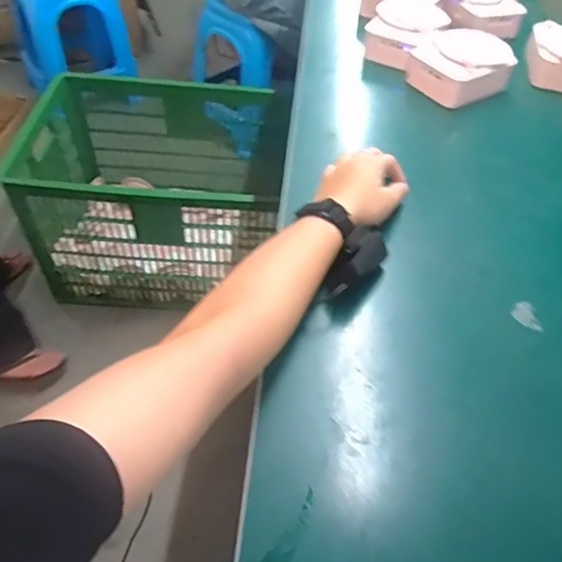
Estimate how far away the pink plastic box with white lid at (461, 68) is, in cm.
70.6
